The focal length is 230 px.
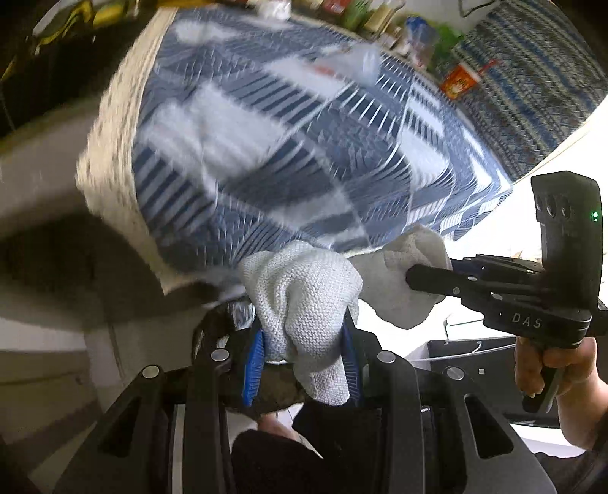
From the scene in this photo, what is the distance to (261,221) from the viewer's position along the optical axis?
0.712 feet

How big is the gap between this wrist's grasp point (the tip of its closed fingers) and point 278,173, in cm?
9.1

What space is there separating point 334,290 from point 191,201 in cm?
10.0

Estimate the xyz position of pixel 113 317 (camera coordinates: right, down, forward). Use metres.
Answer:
(-0.753, 0.250, 0.668)

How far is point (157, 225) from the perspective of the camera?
13.1 centimetres

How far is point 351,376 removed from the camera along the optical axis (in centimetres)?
8.0

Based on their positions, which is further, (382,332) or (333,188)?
(382,332)

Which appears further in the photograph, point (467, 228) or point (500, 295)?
point (467, 228)

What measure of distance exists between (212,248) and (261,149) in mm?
97

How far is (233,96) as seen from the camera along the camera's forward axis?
135 mm

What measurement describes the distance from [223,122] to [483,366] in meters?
1.339

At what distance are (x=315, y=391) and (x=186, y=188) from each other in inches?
5.25

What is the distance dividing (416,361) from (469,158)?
124.1cm

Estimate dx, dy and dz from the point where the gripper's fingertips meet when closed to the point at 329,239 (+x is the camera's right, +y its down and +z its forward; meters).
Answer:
(0.039, -0.057, 0.251)

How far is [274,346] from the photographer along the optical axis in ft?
0.339

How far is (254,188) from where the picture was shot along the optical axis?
0.511ft

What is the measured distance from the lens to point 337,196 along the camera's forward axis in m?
0.209

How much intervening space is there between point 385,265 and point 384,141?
0.114 metres

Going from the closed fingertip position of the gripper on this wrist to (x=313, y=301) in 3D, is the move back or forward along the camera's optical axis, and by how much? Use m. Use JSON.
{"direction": "back", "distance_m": 0.032}

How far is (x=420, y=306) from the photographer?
5.99 inches

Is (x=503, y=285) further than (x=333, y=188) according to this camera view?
No

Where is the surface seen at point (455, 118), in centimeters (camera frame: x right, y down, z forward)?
(34.6, -31.1, 39.1)

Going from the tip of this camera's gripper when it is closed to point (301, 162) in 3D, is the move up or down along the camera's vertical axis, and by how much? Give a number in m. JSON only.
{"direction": "up", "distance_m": 0.096}

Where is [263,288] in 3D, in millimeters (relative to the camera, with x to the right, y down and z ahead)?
(-21, 17, 113)

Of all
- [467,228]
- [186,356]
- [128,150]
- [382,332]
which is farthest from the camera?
[382,332]

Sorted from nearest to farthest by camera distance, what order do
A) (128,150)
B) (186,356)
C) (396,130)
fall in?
1. (128,150)
2. (396,130)
3. (186,356)

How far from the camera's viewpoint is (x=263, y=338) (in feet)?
0.342
